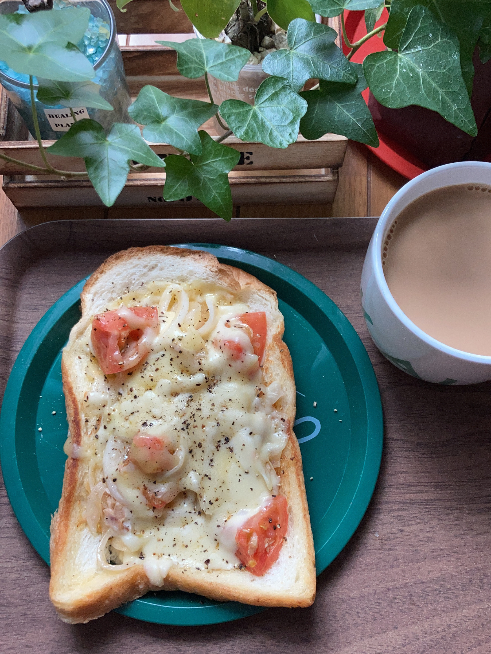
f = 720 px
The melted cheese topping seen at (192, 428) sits 34.4 centimeters from the camera.
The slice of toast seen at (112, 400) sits 35.1 centimeters from the camera.
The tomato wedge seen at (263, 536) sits 33.4 centimeters from the camera.
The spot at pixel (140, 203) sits 40.3 centimeters from the camera.
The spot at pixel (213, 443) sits 34.3 centimeters from the camera.
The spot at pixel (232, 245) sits 39.8 centimeters from the camera.
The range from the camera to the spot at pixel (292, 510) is 35.1 centimeters.
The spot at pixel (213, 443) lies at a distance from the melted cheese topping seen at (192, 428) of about 1.2 centimeters.
